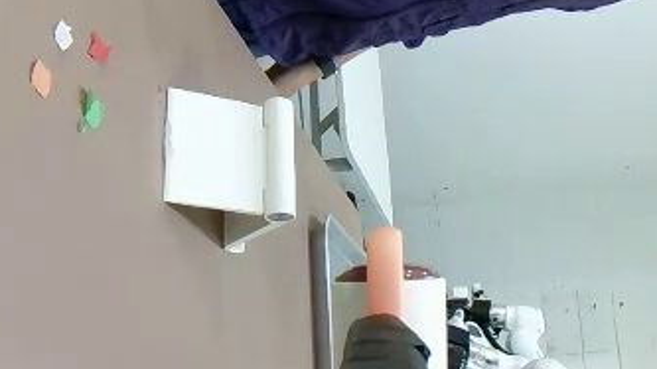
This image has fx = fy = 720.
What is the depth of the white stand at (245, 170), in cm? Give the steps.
Physical size ≈ 10.9 cm
Opposite edges: (164, 170), (294, 170)
Size in pixels = 294 − 164 = 130 px
Depth = focal length × physical size ÷ size in pixels = 720 × 10.9 ÷ 130 = 60.4 cm
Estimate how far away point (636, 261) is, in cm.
393.5
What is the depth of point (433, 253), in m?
4.302
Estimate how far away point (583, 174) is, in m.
4.021
